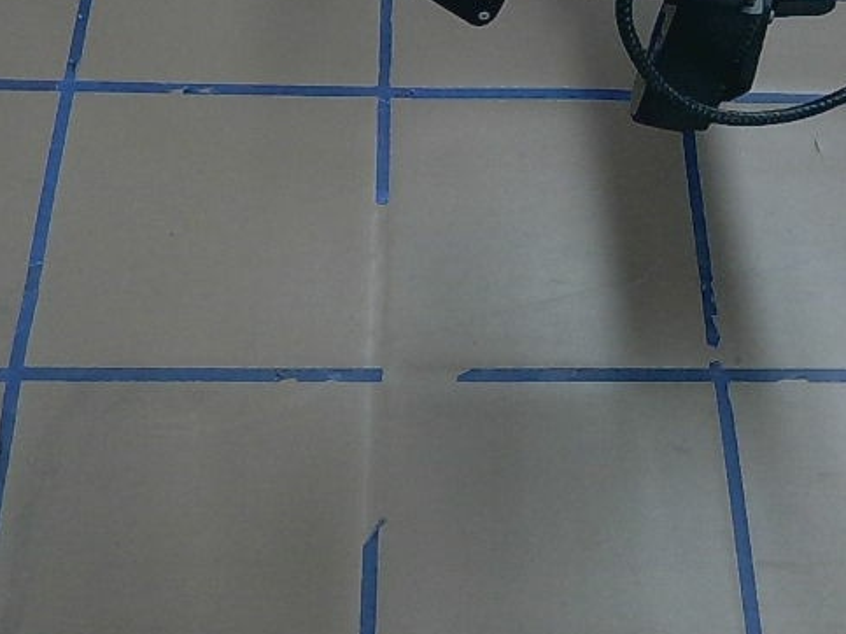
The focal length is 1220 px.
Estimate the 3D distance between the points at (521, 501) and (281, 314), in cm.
21.5
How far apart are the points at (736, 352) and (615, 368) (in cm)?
8.8
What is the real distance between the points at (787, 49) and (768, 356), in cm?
27.5
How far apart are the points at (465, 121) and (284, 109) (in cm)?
14.2
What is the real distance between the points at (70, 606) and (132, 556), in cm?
4.6
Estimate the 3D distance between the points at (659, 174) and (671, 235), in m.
0.054
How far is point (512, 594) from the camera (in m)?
0.784
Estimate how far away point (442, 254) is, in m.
0.903
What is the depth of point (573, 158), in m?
0.950
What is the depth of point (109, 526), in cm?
79.6
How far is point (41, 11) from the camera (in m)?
0.996
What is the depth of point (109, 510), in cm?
79.9
